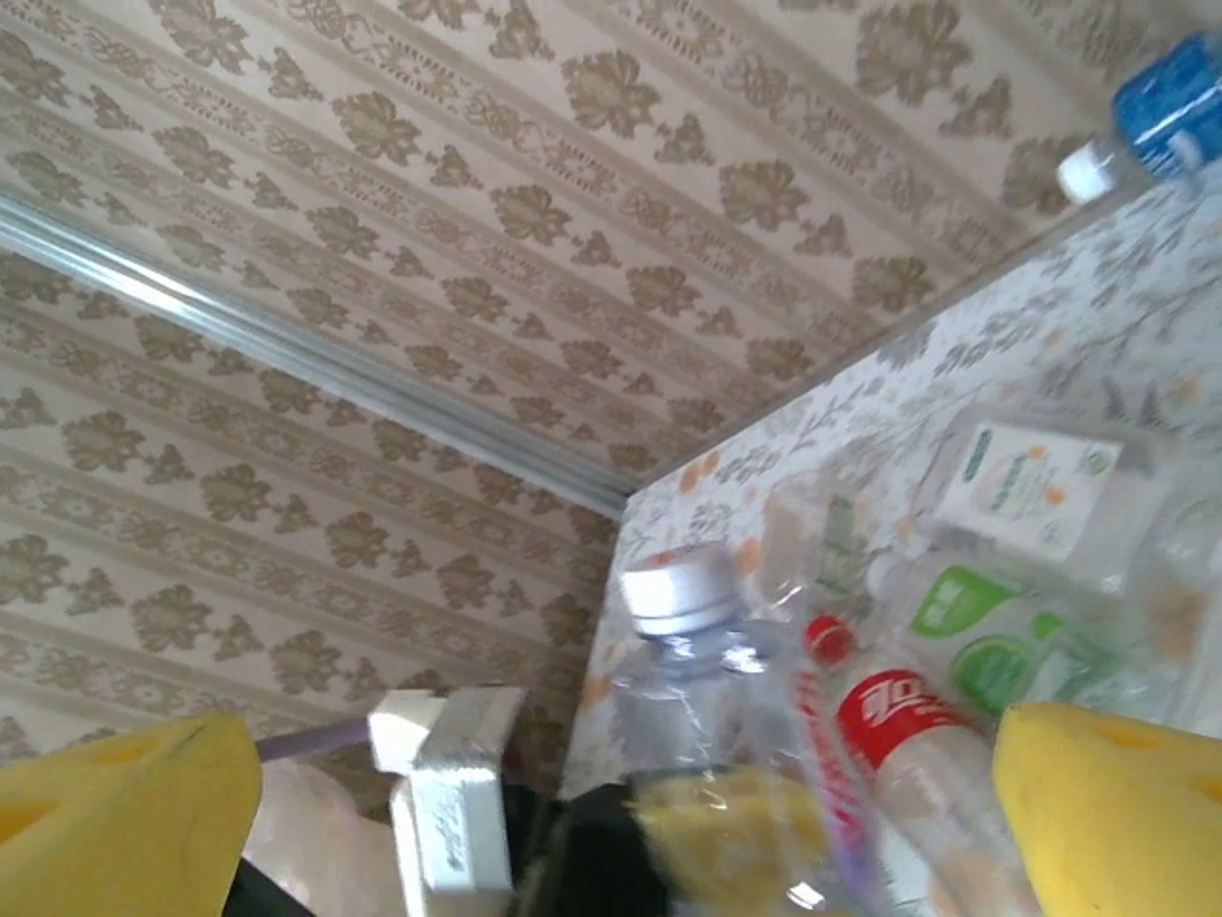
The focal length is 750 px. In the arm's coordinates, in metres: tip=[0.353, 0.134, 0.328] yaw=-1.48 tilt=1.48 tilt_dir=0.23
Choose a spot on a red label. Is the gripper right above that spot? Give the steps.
Red label: at (890, 721)
Going straight down, the gripper lands: right of the image
Offset right in the image ≈ -0.134 m
Offset up in the image ≈ 0.177 m
Image right, in the arm's axes = (cos(yaw), sin(yaw)) = (cos(-1.48), sin(-1.48)) = (0.091, -0.996)
Image up, in the arm's axes = (-sin(yaw), cos(yaw)) = (0.996, 0.091)
Move = offset right · image right + offset up · image up = -0.134 · (0.091, -0.996) + 0.177 · (0.996, 0.091) = (0.164, 0.150) m
Goal = tip + move = (0.353, 0.134) + (0.164, 0.150) = (0.517, 0.284) m
Distance to move = √(0.164² + 0.150²) = 0.222 m
Lined up (within 0.02 m)? 0.222 ≥ 0.02, so no
